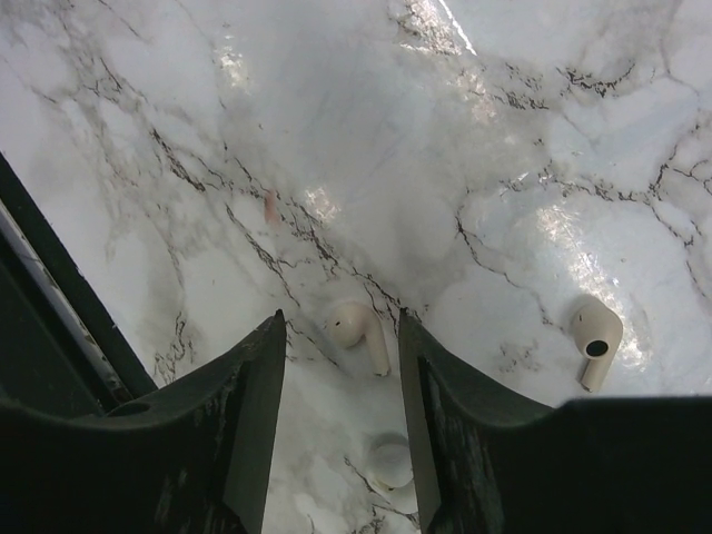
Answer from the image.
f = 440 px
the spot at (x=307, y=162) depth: 158 millimetres
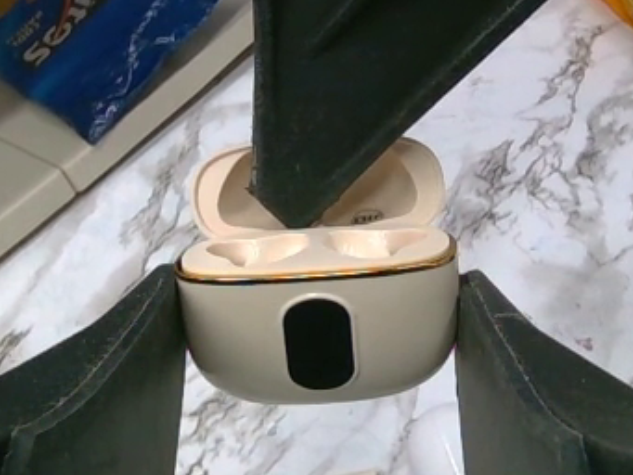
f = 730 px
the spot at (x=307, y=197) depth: 146 millimetres
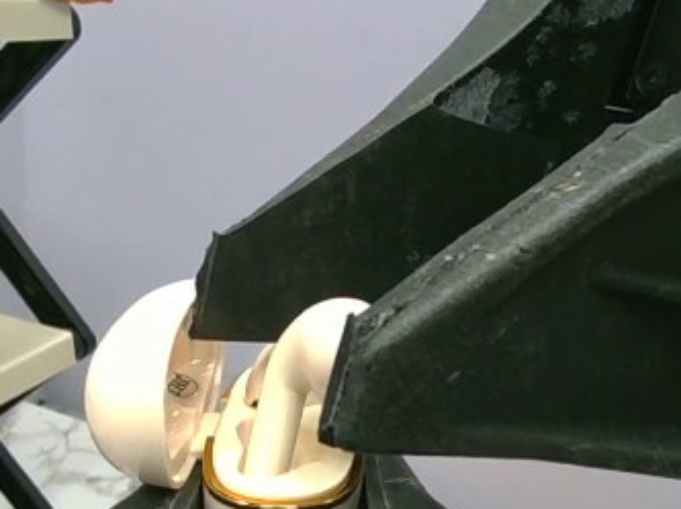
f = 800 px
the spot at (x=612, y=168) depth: 97 millimetres
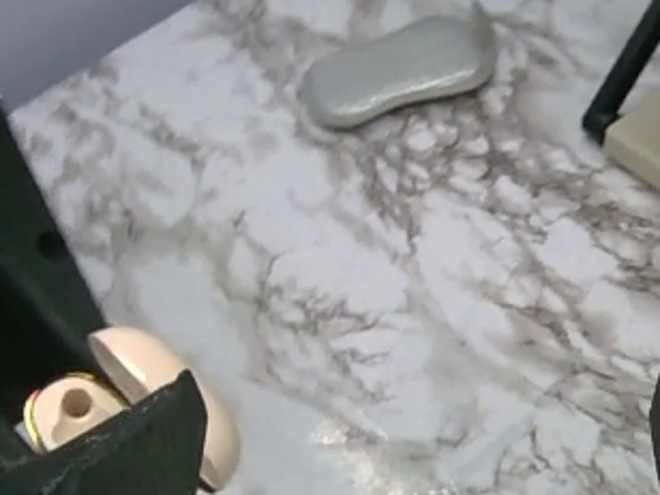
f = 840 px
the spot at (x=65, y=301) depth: 245 millimetres
